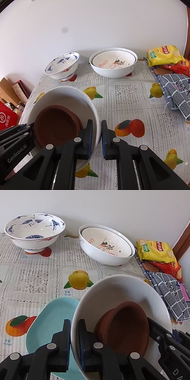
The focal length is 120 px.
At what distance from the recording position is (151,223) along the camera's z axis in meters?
0.472

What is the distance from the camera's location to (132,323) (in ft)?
0.415

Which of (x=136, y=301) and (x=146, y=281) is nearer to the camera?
(x=136, y=301)

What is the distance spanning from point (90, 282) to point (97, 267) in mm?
73

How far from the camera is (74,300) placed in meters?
0.230

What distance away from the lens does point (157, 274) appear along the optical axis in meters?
0.396

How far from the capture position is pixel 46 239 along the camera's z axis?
0.261 metres

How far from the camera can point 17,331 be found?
0.596 feet

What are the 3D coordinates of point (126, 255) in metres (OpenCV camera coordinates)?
(0.111, -0.102, 0.394)

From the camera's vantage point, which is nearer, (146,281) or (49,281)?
(49,281)

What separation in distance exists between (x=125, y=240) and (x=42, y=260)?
1.012ft

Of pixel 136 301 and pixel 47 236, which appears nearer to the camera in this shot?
pixel 136 301

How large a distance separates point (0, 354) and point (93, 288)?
0.214 m

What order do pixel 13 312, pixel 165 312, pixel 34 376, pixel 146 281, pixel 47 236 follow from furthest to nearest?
pixel 146 281, pixel 47 236, pixel 13 312, pixel 165 312, pixel 34 376

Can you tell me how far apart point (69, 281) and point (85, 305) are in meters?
0.196

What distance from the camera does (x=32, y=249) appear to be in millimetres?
275

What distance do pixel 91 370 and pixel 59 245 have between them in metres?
0.385

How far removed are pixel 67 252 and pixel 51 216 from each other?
0.143 m

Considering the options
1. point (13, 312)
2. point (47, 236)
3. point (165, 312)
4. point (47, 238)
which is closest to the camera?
point (165, 312)

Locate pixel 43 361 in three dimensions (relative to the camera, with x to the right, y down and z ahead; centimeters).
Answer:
(-2.9, 4.5, 5.5)

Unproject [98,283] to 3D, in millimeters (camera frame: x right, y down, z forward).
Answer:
(3, -2, 114)

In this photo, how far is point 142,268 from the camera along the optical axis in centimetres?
45.4

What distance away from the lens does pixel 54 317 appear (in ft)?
0.704
